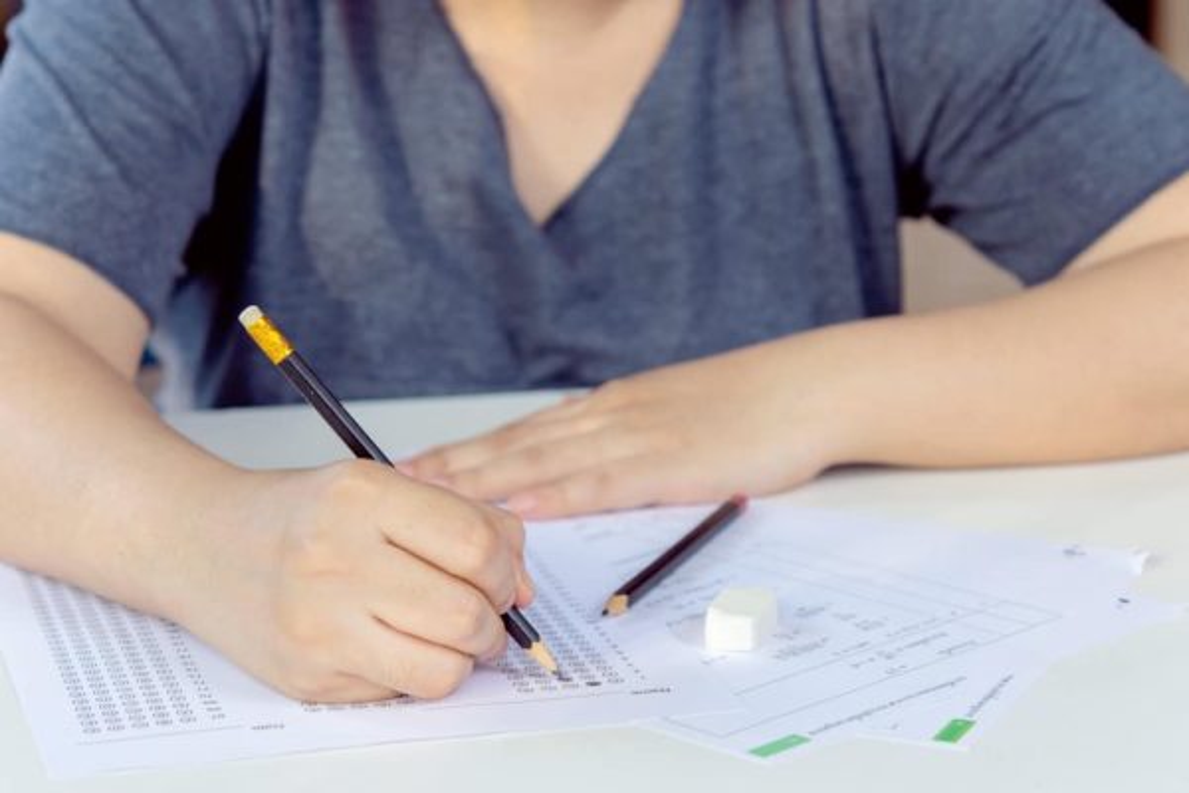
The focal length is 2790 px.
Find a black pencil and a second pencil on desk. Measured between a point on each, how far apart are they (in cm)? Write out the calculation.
Black pencil: pixel (359, 441), depth ≈ 93.5 cm
Second pencil on desk: pixel (674, 556), depth ≈ 100.2 cm
Gap in the image plane ≈ 11.6 cm
Depth gap = 100.2 - 93.5 = 6.7 cm
Total distance = √(gap in the image plane² + depth gap²) = √(11.6² + 6.7²) = 13.4 cm
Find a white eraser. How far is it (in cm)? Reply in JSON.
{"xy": [740, 619], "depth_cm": 91.9}
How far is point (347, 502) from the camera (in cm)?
89.2
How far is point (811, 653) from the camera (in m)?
0.92
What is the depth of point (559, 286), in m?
1.37
